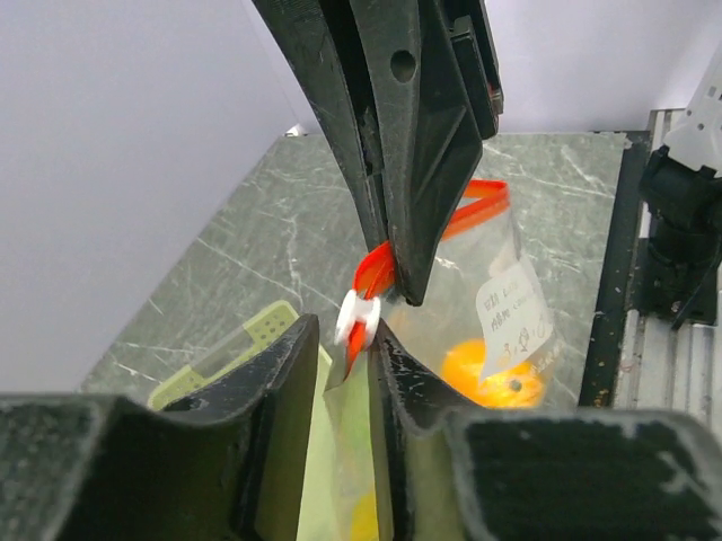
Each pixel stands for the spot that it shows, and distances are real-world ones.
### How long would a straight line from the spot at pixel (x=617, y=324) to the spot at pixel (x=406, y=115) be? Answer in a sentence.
The direct distance between the spot at pixel (x=617, y=324) and the spot at pixel (x=406, y=115) works out to 18.8 inches.

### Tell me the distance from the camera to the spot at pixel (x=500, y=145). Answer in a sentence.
The spot at pixel (x=500, y=145) has a depth from the camera of 29.7 inches.

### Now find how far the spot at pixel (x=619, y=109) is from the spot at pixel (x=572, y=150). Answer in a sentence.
From the spot at pixel (x=572, y=150) to the spot at pixel (x=619, y=109) it is 4.3 inches.

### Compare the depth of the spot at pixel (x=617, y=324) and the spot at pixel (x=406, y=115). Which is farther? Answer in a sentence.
Given the spot at pixel (x=617, y=324) and the spot at pixel (x=406, y=115), the farther one from the lens is the spot at pixel (x=617, y=324).

